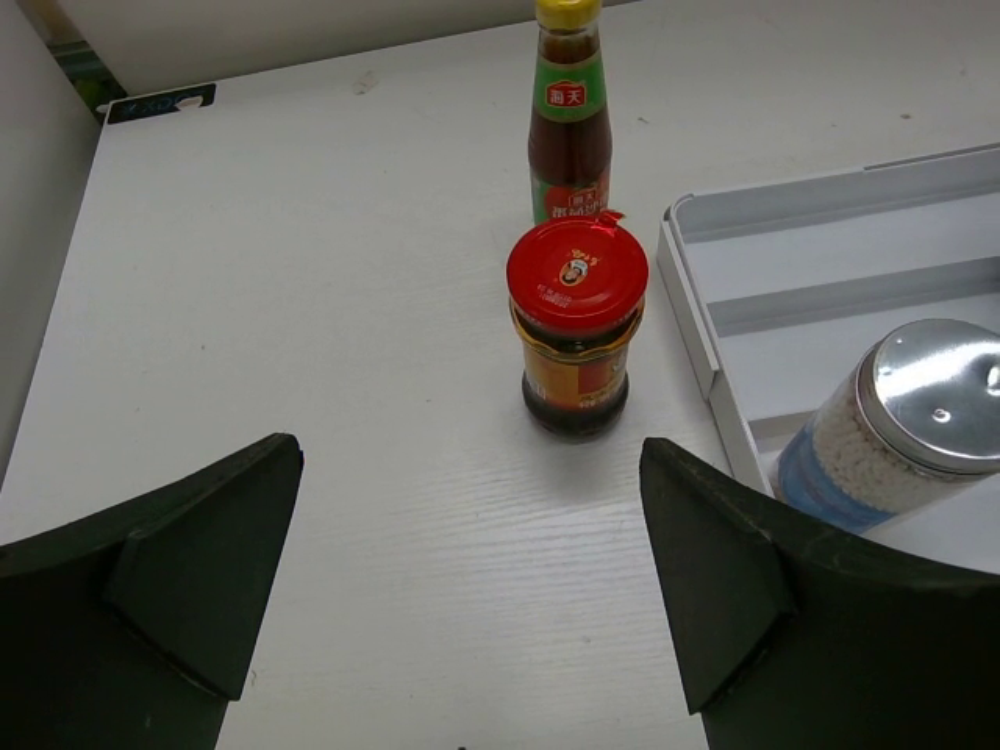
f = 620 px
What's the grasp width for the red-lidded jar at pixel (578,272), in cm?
5.9 cm

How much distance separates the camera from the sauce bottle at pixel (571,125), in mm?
347 mm

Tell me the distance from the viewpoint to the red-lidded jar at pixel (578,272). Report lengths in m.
0.282 m

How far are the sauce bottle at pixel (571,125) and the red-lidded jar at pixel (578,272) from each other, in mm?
116 mm

